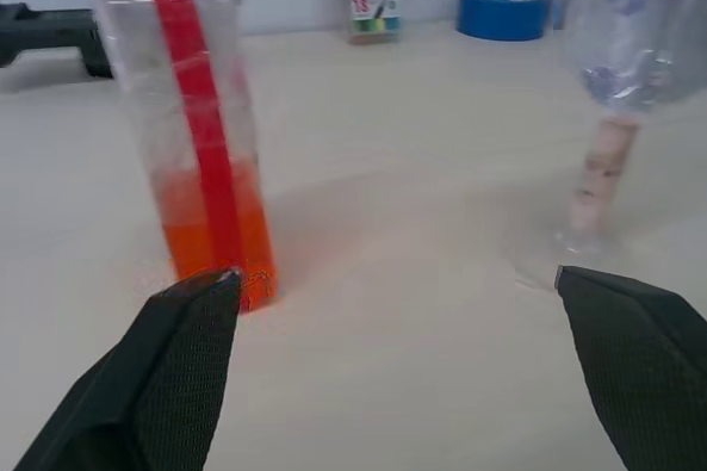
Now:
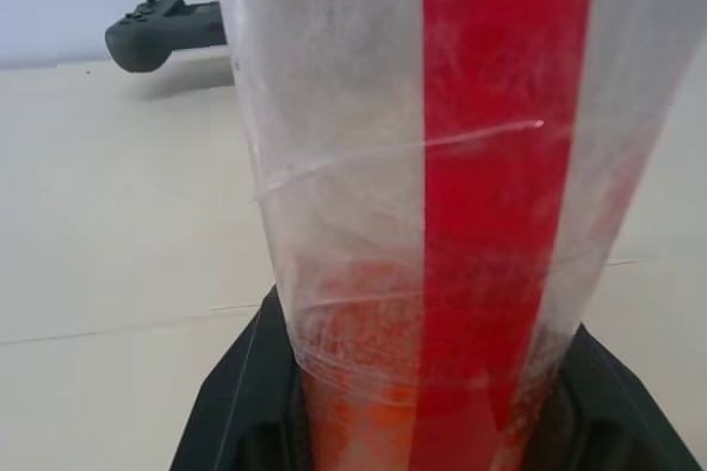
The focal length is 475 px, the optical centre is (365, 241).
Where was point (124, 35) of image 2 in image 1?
out of view
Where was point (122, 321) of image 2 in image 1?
[1, 238]
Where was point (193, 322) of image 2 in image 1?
[60, 234]
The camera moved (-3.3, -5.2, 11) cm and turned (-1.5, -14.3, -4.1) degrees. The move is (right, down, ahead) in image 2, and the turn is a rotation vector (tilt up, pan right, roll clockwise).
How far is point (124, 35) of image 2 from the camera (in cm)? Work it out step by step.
Same point in image 1: out of view, so can't triangulate
Depth ≈ 34.8 cm
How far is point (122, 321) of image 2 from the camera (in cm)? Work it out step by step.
Same point in image 1: (1, 238)
Lens distortion: small
Without the rotation = (1, 238) rotated by (1.5, 14.3, 4.1) degrees = (163, 208)
Disparity in y = 208 - 321 = -113 px
Pixels from centre = 208 - 241 = -33 px
Depth = (focal length × move down - pixels from centre × move ahead) / disparity = (475 × (-5.2) - (-33) × 11) / (-113) = (-2470 - (-363)) / (-113) = -2107 / (-113) = 18.6 cm
